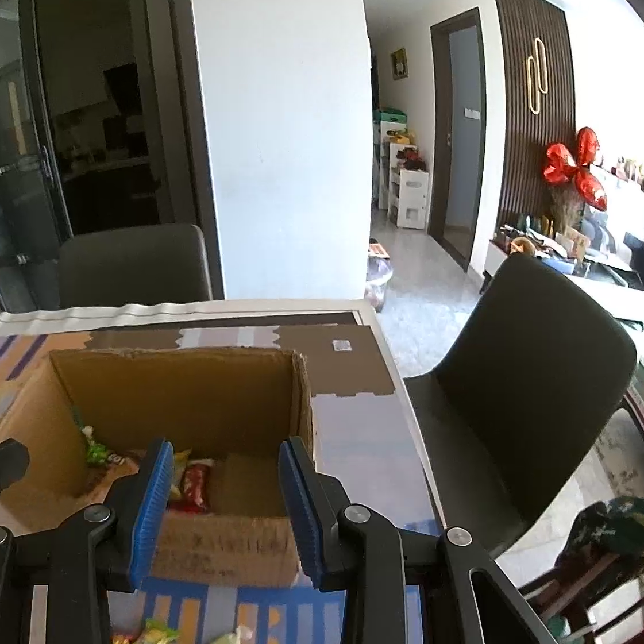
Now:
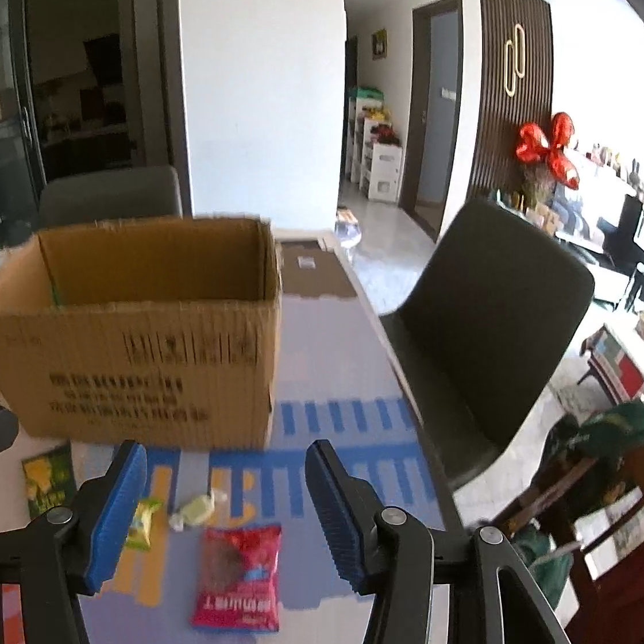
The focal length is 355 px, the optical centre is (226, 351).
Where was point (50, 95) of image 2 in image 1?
[72, 125]
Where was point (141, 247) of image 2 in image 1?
[161, 377]
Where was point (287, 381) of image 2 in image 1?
hidden
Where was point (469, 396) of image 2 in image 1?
[502, 468]
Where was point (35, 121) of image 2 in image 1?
[56, 158]
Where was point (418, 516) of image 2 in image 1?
out of view
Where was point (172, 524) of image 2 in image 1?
out of view
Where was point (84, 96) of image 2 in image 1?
[107, 125]
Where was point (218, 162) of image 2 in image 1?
[244, 204]
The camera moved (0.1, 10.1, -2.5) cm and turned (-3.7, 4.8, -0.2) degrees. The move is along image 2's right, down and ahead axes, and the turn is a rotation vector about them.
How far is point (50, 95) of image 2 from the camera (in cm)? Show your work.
In image 1: (72, 125)
Lens distortion: too large to triangulate
Depth by eye ≈ 258.1 cm
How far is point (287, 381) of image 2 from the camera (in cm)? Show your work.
In image 1: hidden, so can't triangulate
Depth by eye ≈ 35.3 cm
